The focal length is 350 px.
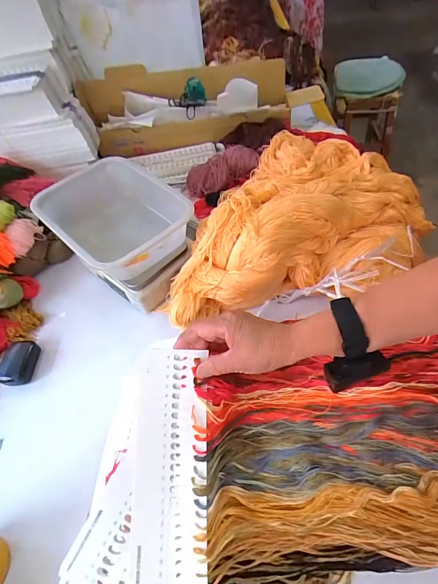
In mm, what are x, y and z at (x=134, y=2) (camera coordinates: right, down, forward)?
(-171, -614, 826)

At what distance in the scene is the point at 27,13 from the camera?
779 mm

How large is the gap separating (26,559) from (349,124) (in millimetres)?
2354

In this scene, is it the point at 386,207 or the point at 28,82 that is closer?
the point at 386,207

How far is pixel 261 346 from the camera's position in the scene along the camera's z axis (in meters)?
0.36

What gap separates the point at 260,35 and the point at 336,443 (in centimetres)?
135.1

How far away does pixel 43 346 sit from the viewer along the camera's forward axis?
66.8 centimetres

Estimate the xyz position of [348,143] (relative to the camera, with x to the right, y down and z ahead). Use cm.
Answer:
(31.2, -34.2, 81.1)

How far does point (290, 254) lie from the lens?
57.8 centimetres

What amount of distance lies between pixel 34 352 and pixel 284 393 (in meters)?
0.46

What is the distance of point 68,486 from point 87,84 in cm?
88.6

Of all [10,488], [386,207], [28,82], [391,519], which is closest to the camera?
[391,519]

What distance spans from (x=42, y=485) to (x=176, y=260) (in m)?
0.42

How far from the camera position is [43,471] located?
0.54m

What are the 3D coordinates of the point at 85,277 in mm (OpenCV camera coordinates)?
(-264, -21, 751)

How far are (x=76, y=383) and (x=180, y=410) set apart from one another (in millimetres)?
298

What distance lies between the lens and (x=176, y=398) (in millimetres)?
393

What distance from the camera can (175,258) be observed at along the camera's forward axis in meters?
0.68

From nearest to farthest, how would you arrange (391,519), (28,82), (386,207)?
(391,519)
(386,207)
(28,82)

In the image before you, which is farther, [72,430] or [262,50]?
[262,50]

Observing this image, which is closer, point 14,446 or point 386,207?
point 14,446

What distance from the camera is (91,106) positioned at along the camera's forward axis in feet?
3.19

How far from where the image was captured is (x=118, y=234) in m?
0.76
